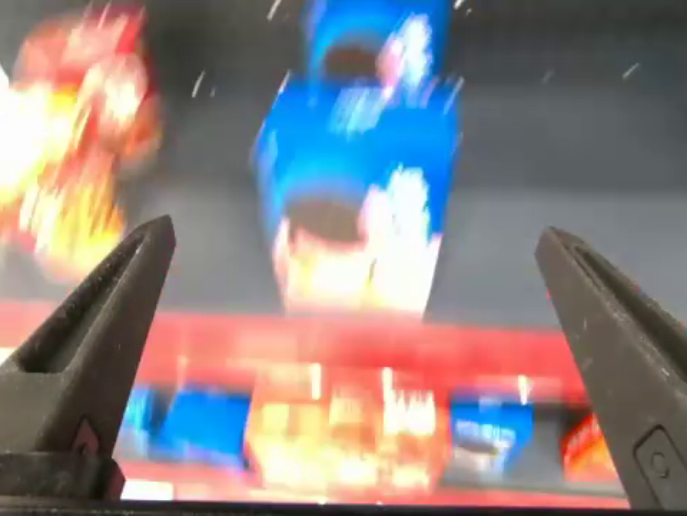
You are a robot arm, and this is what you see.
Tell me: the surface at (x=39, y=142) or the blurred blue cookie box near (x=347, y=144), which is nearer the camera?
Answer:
The blurred blue cookie box near (x=347, y=144)
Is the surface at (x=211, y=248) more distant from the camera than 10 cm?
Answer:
Yes
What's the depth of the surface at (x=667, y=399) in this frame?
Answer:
8.0 cm
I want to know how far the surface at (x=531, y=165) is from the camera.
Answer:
40.2 cm
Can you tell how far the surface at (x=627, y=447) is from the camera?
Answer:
9.0 cm
